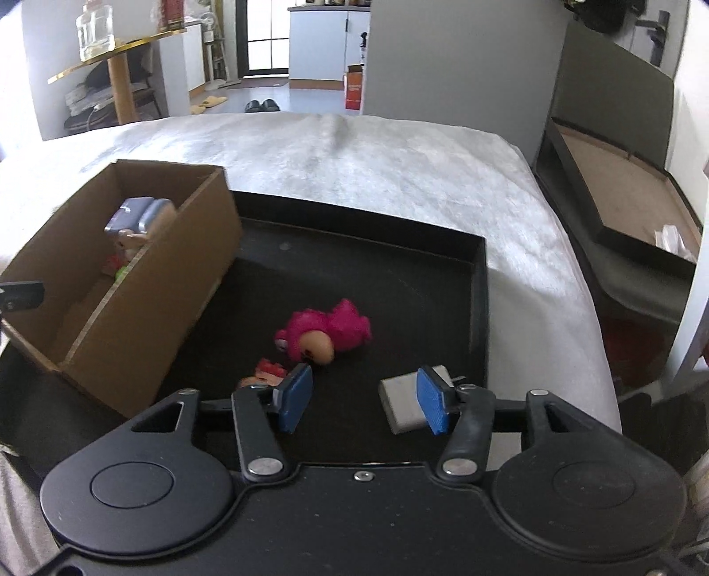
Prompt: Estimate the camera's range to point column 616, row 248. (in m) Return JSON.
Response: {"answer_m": 0.384}

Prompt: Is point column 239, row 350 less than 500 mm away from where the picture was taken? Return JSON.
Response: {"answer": true}

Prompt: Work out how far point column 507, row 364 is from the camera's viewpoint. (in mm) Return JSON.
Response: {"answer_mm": 241}

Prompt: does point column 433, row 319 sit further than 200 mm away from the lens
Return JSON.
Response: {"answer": true}

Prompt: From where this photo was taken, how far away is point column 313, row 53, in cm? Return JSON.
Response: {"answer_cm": 211.9}

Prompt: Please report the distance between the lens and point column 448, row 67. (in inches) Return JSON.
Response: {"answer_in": 47.6}

